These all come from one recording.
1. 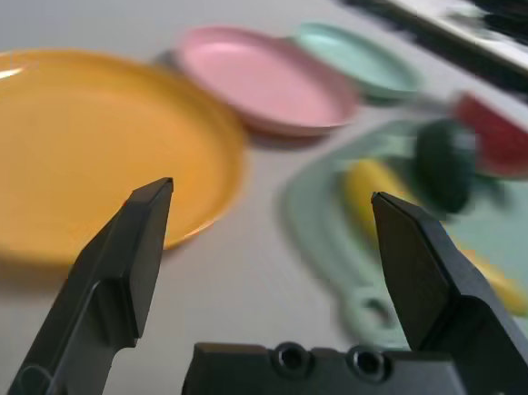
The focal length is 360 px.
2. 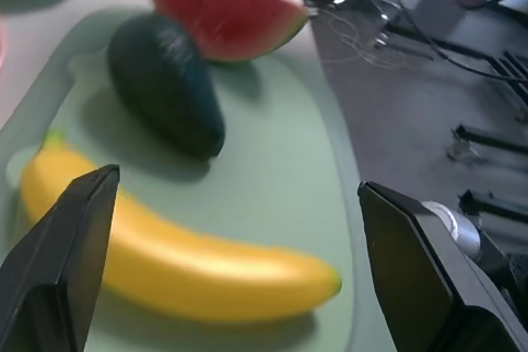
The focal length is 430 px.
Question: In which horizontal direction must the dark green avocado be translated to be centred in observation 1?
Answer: Left.

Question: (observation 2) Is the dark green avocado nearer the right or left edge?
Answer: Left.

